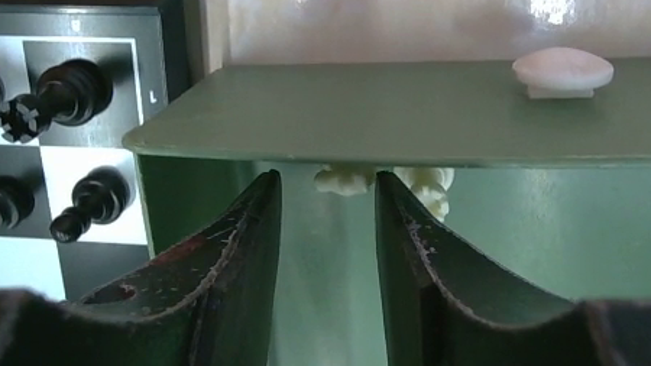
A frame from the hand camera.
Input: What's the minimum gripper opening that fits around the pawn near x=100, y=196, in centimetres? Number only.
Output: 1.3
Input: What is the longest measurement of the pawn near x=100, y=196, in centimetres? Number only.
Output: 2.3
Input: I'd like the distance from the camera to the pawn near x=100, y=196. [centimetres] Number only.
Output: 16.2
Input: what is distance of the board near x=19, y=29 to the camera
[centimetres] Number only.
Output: 15.5
